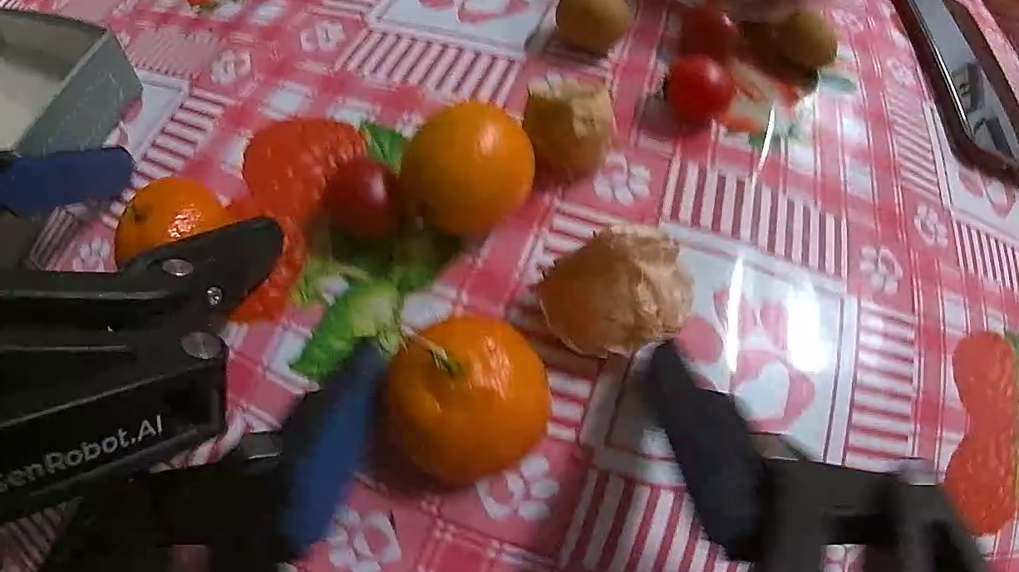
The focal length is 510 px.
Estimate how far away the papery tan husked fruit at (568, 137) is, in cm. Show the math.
Physical size ~ 2.9 cm
Edges: (568, 79), (568, 179)
Size in the image = 179 - 79 = 100 px
Depth = focal length * physical size / size in the image = 510 * 2.9 / 100 = 14.8 cm
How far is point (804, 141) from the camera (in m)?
0.17
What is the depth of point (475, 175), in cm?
12.3
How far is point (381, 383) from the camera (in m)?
0.10
